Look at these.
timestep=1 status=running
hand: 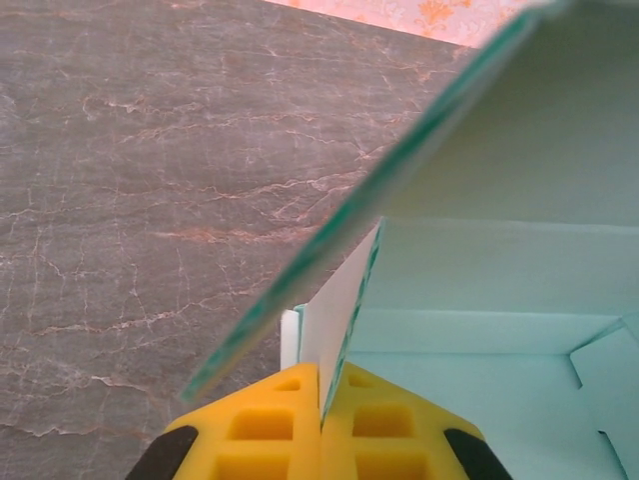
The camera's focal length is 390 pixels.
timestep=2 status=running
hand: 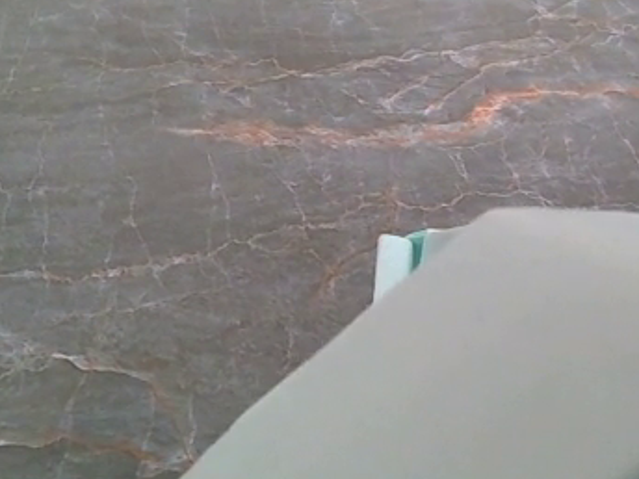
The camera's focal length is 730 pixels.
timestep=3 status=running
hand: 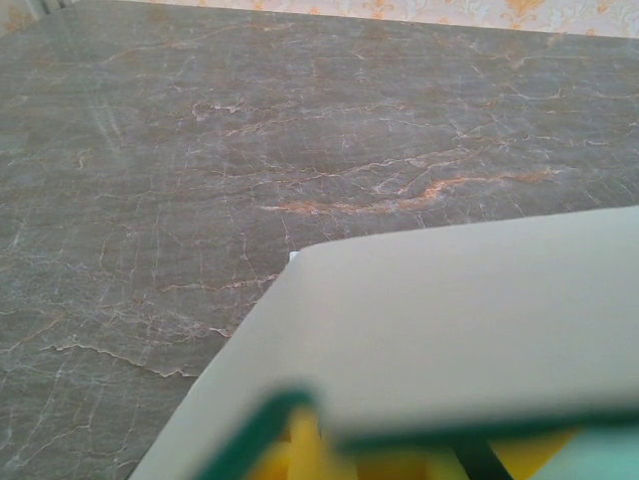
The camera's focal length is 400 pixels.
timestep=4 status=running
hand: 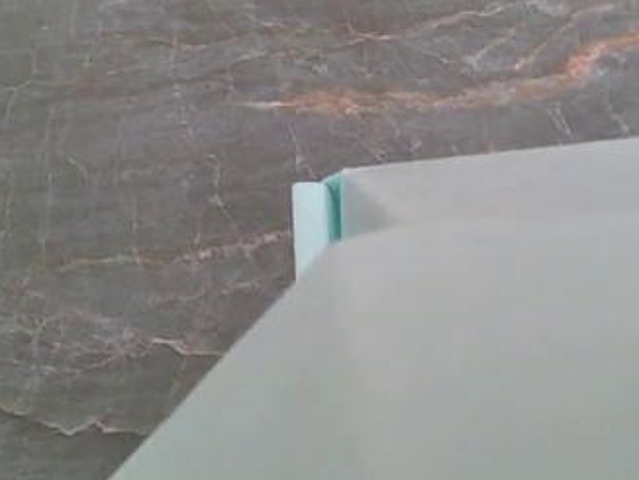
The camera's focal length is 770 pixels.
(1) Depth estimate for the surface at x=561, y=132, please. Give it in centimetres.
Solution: 20.5 cm.
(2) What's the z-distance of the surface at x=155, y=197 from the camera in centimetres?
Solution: 20.2 cm.
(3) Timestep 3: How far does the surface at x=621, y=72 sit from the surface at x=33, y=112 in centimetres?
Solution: 47.6 cm.
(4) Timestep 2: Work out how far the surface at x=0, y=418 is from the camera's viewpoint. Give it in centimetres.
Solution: 16.7 cm.
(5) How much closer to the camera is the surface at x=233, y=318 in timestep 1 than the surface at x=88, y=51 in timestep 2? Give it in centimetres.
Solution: 6.0 cm.
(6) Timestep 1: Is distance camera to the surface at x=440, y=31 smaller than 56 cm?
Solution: Yes.
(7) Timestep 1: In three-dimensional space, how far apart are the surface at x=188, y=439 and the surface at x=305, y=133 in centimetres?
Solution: 24.7 cm.
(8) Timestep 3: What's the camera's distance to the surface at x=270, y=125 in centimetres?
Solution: 28.2 cm.
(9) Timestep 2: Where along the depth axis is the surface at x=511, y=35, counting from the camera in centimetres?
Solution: 25.9 cm.
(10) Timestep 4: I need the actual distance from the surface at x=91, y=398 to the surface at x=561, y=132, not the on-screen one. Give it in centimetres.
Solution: 13.5 cm.
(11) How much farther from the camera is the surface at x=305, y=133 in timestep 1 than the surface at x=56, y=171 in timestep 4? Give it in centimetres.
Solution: 7.2 cm.
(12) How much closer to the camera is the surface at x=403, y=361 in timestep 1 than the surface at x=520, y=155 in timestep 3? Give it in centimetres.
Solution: 6.7 cm.
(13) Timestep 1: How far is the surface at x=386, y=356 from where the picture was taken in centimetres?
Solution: 18.7 cm.
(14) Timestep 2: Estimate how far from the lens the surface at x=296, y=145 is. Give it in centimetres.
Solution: 22.2 cm.
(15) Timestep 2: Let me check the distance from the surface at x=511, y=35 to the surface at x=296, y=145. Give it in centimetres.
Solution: 9.7 cm.
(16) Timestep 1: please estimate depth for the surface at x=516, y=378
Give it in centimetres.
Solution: 19.2 cm.
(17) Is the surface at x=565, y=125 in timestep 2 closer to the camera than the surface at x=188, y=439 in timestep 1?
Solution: No.
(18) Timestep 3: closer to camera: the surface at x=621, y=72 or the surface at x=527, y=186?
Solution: The surface at x=527, y=186.
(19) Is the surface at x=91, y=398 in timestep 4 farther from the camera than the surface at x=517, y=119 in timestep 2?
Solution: No.
